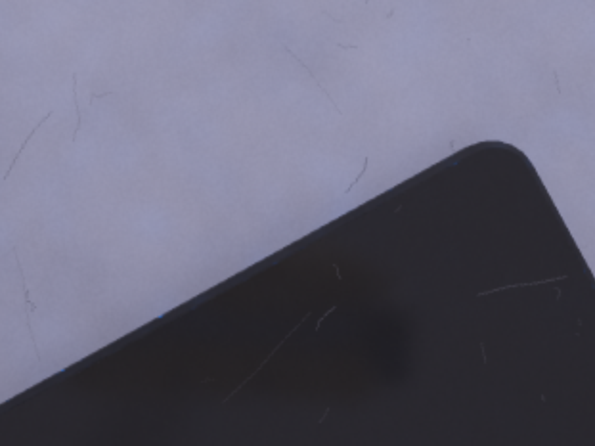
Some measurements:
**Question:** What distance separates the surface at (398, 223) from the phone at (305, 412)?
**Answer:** Around 1.9 inches, point to point.

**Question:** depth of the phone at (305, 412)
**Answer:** 9.2 inches from the camera.

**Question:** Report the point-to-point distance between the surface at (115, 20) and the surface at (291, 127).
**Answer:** Just about 1.9 inches.

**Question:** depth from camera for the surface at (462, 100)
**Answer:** About 9.5 inches.

